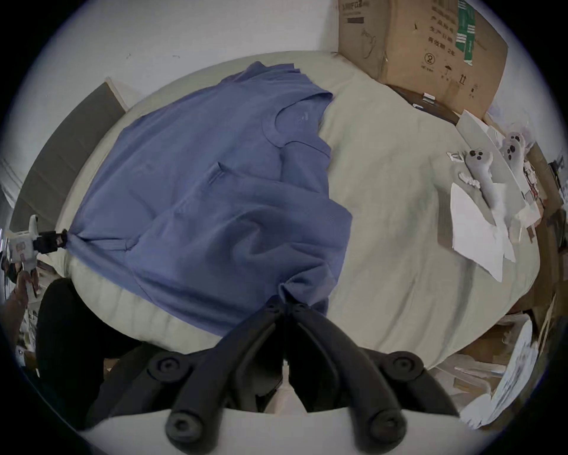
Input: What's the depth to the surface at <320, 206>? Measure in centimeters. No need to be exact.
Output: 15 centimeters.
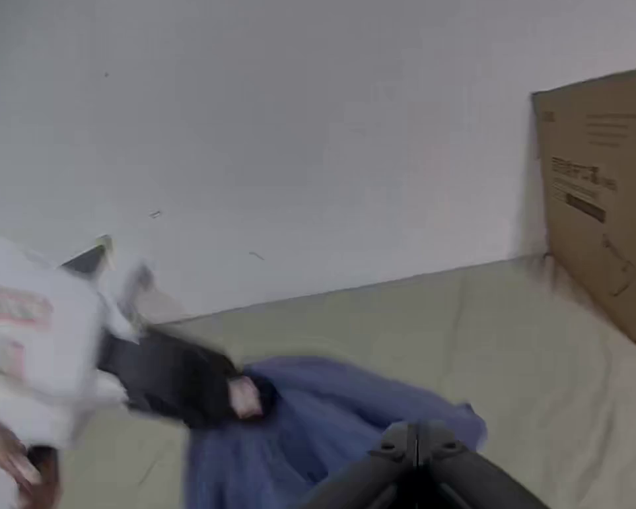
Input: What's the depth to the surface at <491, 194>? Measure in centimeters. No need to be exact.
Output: 101 centimeters.
